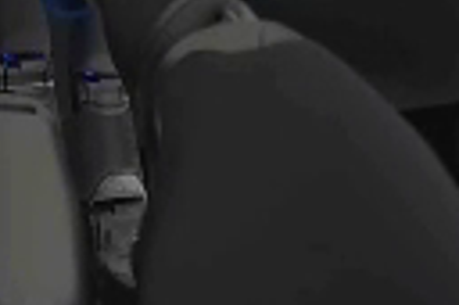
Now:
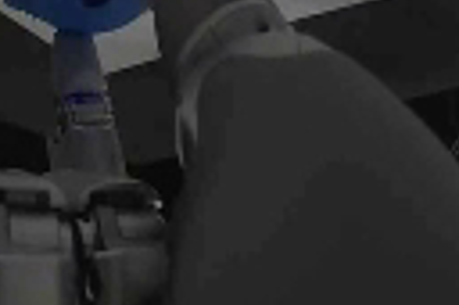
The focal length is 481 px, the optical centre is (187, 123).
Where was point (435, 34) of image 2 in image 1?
[441, 31]
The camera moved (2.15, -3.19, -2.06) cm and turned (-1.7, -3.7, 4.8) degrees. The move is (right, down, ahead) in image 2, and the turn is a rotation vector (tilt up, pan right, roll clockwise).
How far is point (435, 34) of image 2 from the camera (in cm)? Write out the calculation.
In image 1: (441, 31)
Lens distortion: too large to triangulate
Depth by eye ≈ 38.8 cm
